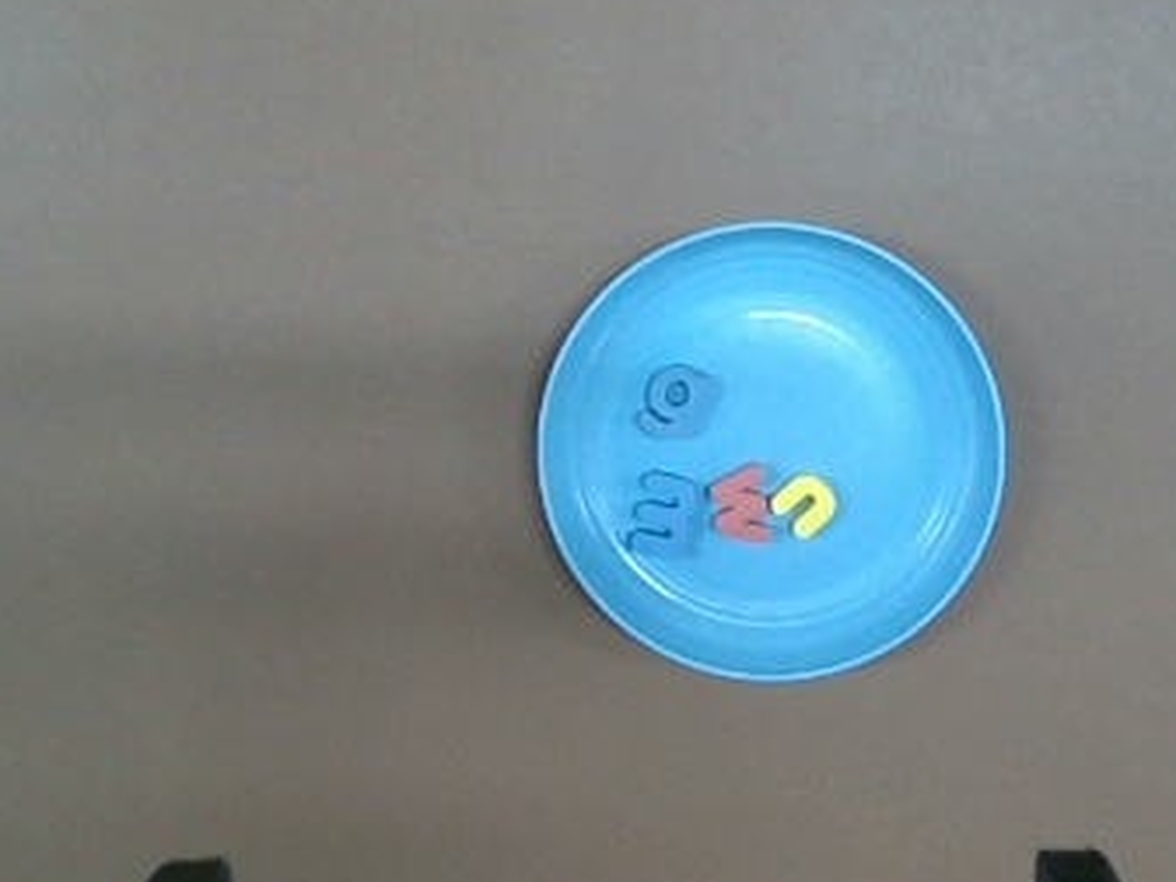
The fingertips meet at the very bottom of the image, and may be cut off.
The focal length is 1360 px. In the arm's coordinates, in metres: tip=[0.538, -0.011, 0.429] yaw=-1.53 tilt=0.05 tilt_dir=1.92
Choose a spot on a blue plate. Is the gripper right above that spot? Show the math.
Blue plate: pixel (771, 442)
Spot straight below the gripper: (745, 388)
Offset right in the picture: about 0.011 m
Offset up in the picture: about -0.024 m
Picture right, in the arm's axes = (cos(yaw), sin(yaw)) = (cos(-1.53), sin(-1.53)) = (0.041, -0.999)
Picture up, in the arm's axes = (-sin(yaw), cos(yaw)) = (0.999, 0.041)
Move = offset right * picture right + offset up * picture up = 0.011 * (0.041, -0.999) + (-0.024) * (0.999, 0.041) = (-0.024, -0.012) m
New position = tip + move = (0.538, -0.011) + (-0.024, -0.012) = (0.514, -0.023) m
Length of the move = sqrt((-0.024)^2 + (-0.012)^2) = 0.027 m
Lined up (within 0.02 m)? 0.027 >= 0.02, so no
